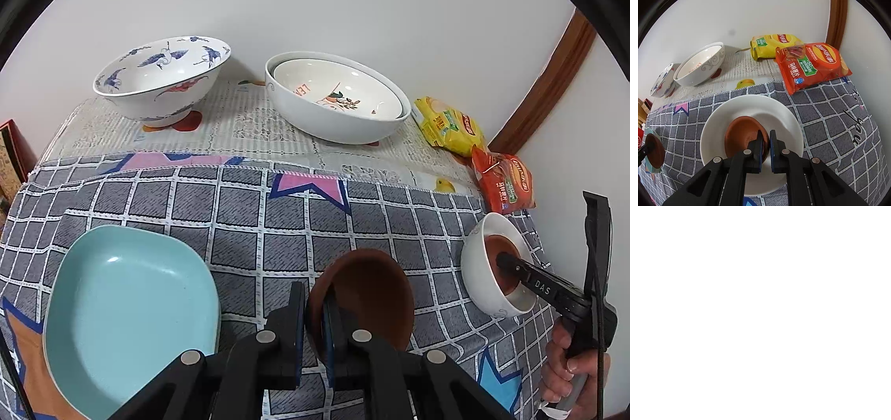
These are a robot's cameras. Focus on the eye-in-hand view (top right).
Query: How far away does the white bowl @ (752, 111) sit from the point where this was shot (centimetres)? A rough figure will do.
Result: About 13 cm
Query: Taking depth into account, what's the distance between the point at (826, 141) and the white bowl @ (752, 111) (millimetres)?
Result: About 129 mm
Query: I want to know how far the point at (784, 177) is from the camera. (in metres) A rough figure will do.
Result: About 0.08 m
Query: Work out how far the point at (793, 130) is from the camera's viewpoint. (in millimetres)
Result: About 104 mm
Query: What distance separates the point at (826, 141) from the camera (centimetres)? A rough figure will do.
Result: About 13 cm
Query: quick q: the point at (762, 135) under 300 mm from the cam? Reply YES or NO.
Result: YES
